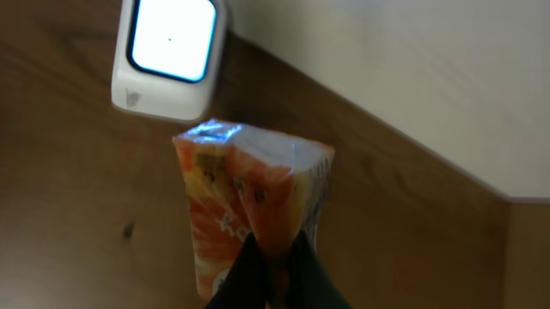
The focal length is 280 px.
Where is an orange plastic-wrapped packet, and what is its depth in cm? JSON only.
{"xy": [256, 170], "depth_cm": 7.6}
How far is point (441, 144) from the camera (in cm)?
48.3
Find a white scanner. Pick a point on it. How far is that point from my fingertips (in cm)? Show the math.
Where the fingertips would meet: at (271, 255), depth ≈ 9.5 cm
White scanner: at (170, 29), depth ≈ 24.3 cm
Ahead = object depth − fingertip depth = 24.3 − 9.5 = 14.8 cm
Right of the fingertips ≈ -8.9 cm
Down from the fingertips ≈ -14.3 cm
Straight-line distance = √(ahead² + right² + down²) = √(14.8² + (-8.9)² + (-14.3)²) = 22.4 cm
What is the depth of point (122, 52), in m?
0.23
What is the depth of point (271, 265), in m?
0.08
